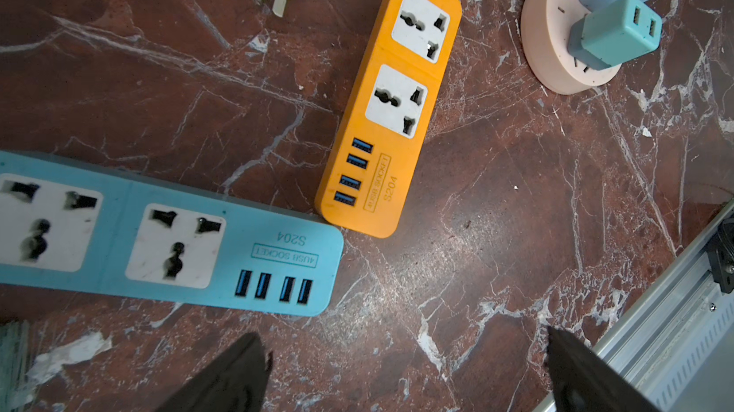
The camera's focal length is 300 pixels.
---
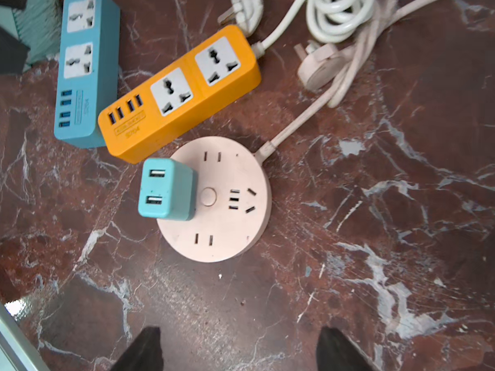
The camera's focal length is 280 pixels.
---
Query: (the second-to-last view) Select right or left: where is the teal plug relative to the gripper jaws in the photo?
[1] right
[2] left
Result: 1
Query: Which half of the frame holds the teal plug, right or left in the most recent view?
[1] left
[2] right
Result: 1
